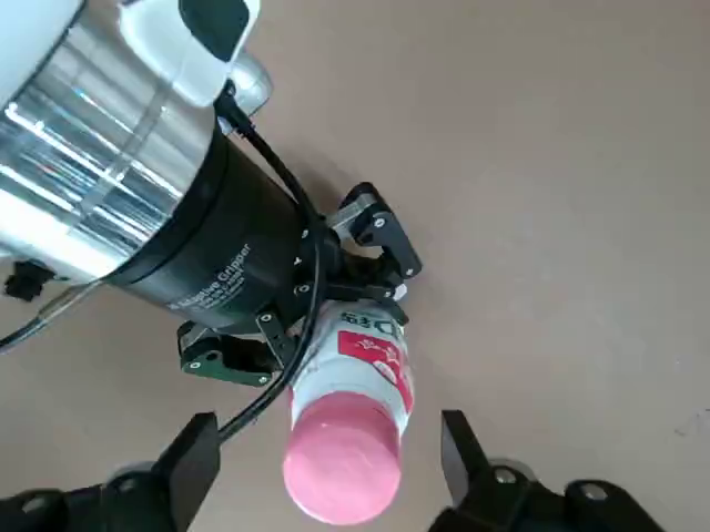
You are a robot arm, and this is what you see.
Ignoring sideways offset, the red-pink label is ahead of the fingertips along the approach axis by 0.035m.
To reach the red-pink label, the hand has to go right.
Relative to the gripper's fingertips, the pink cap is positioned 0.004m to the right, 0.009m down and 0.016m back.
Reaching the bottle means the fingers travel 0.007m to the right, 0.008m up and 0.005m forward.
